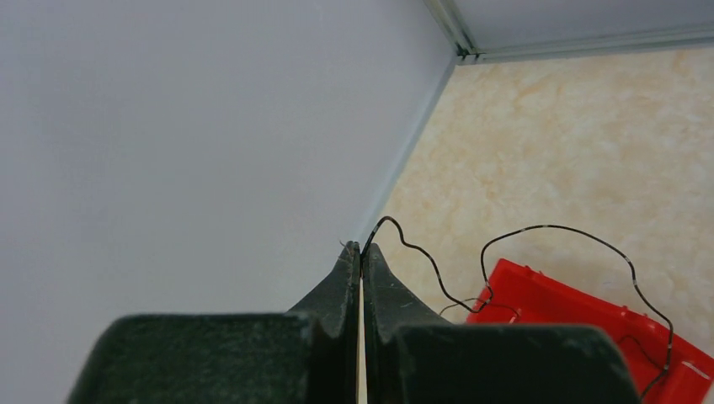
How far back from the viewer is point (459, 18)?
67.4 cm

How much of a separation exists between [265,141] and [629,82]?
1.597 ft

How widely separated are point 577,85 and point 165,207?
0.573 metres

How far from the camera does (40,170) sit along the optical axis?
35.8cm

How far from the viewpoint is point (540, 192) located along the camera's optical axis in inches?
18.63

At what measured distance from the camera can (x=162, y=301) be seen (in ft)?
1.519

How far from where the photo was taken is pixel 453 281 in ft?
1.620

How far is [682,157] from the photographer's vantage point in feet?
1.282

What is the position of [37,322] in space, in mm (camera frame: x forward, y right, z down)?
(382, -346, 128)

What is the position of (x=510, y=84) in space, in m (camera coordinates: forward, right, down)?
(0.584, 0.238, -0.190)

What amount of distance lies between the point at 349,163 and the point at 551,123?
30.9cm

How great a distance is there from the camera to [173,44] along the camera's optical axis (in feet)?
1.338

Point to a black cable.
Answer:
[544, 226]

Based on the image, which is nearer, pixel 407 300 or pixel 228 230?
pixel 407 300

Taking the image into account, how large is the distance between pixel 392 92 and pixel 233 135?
0.297m

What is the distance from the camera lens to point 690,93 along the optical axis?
1.360 ft

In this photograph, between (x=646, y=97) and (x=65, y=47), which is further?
(x=646, y=97)

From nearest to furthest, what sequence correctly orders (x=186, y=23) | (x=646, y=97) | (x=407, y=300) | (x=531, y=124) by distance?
(x=407, y=300)
(x=186, y=23)
(x=646, y=97)
(x=531, y=124)
